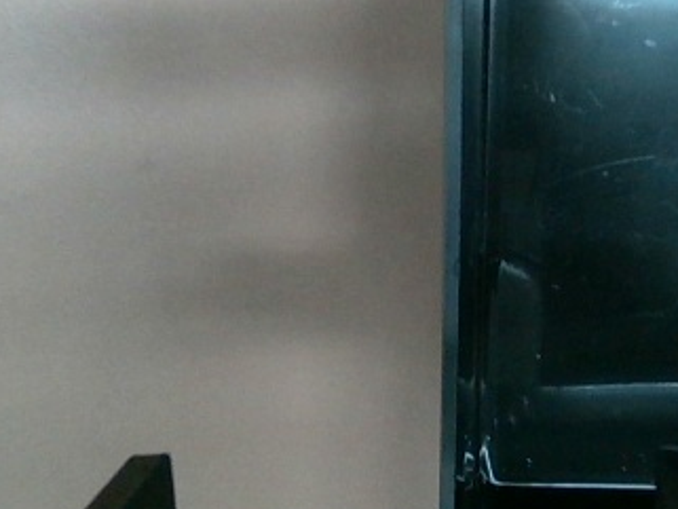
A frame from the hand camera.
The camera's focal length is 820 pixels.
Question: If you measured straight from the point at <250, 347> to the point at <319, 51> with a ruler, what would you get? A rough figure will do. Answer in a sentence.
Answer: The point at <319, 51> lies at a distance from the point at <250, 347> of about 0.11 m.

Question: How far does the point at <151, 136> sit from the point at <79, 170>? A rough figure will do. Answer in a sentence.
Answer: distance from the point at <79, 170> to the point at <151, 136> is roughly 0.03 m

Question: The point at <191, 459> or the point at <319, 51>, which one's closer? Answer in a sentence.
Answer: Between the point at <319, 51> and the point at <191, 459>, the one that comes first in depth is the point at <319, 51>.

Question: How far does the camera sit from the point at <151, 136>? A rough figure will do. Answer in a sentence.
Answer: The point at <151, 136> is at a depth of 0.30 m.

Question: Taking depth into account, what's the distance between the point at <292, 100> and the point at <191, 459>? A rough figure will do. Answer in a sentence.
Answer: A straight line from the point at <292, 100> to the point at <191, 459> would be 0.15 m long.

Question: Depth to the point at <425, 324>, please. A rough figure will do. Answer in a sentence.
Answer: The camera is separated from the point at <425, 324> by 0.30 m.

Question: Tell me the distance from the viewpoint to the point at <79, 170>. A rough figure will do. Answer in a sentence.
Answer: The depth of the point at <79, 170> is 0.30 m.

